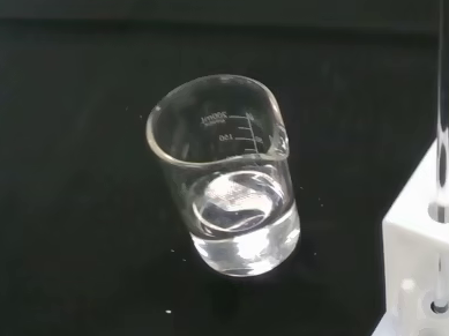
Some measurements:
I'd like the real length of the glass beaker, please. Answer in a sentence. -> It comes to about 11.3cm.
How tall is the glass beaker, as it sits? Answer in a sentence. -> It stands 9.8cm high.
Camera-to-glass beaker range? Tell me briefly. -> 40.8cm from the camera.
